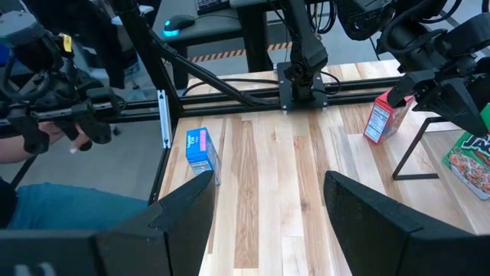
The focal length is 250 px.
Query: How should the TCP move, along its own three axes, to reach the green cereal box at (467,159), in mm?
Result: 291 mm right, 89 mm down, 212 mm forward
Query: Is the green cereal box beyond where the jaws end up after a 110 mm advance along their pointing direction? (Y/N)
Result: Y
